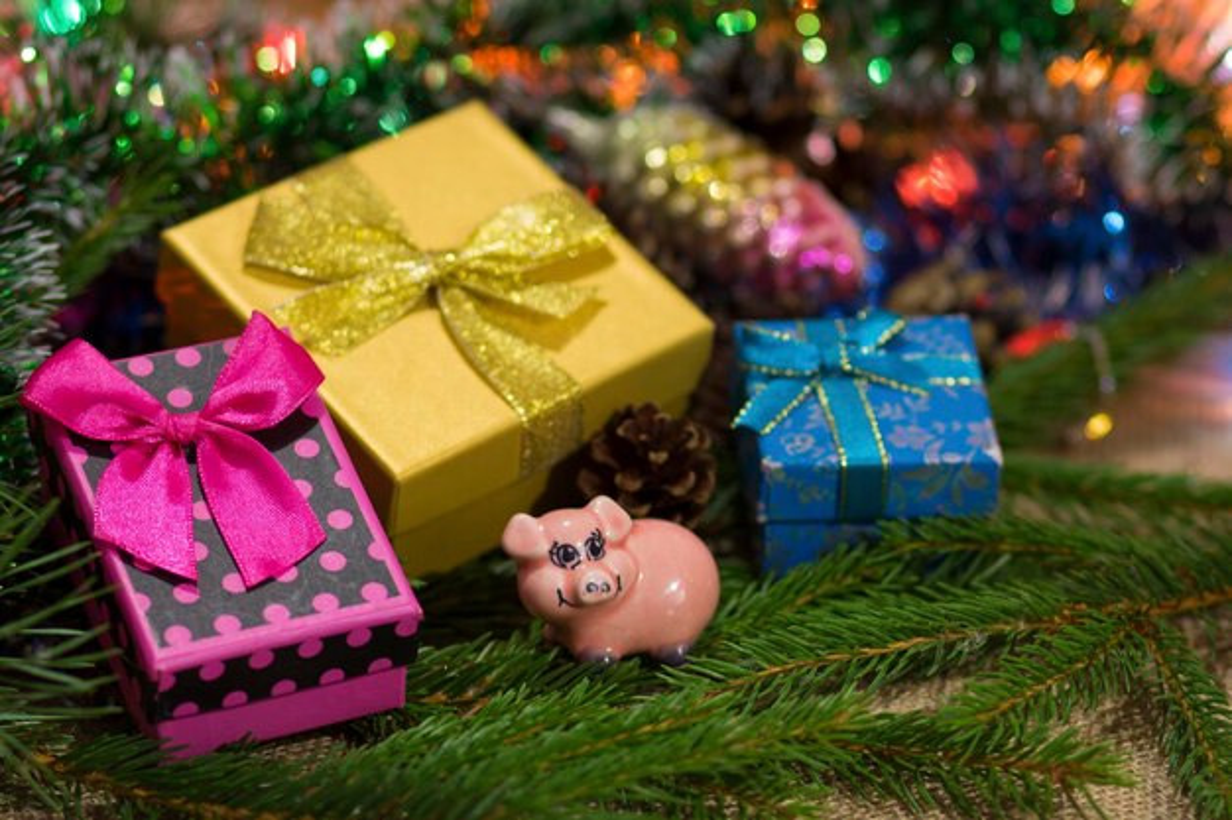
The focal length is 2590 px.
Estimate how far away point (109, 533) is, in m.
0.431
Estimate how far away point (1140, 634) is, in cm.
46.9
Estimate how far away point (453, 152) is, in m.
0.524
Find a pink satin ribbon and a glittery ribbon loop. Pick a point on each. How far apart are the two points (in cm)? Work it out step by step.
Pink satin ribbon: pixel (219, 443), depth ≈ 44.8 cm
Glittery ribbon loop: pixel (457, 280), depth ≈ 49.9 cm
Difference in the image plane ≈ 4.9 cm
Depth difference = 49.9 - 44.8 = 5.1 cm
Distance = sqrt(difference in the image plane^2 + depth difference^2) = sqrt(4.9^2 + 5.1^2) = 7.1 cm
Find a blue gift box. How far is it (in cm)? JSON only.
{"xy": [861, 427], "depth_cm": 49.0}
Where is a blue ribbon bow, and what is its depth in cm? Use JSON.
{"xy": [843, 392], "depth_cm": 49.8}
